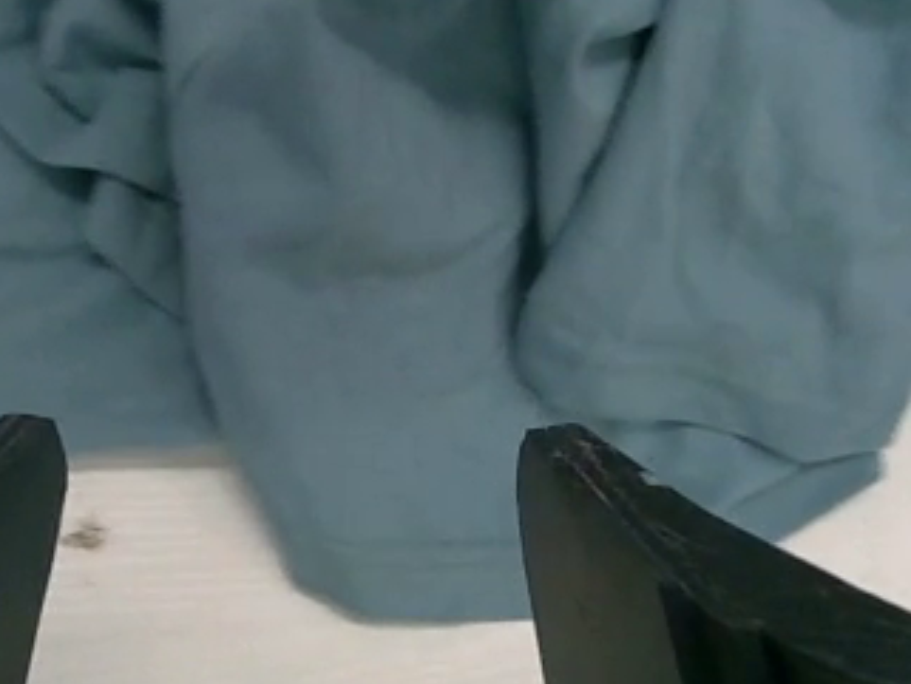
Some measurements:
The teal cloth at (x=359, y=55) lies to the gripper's right.
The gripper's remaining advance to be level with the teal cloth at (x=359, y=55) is 4.5 in.
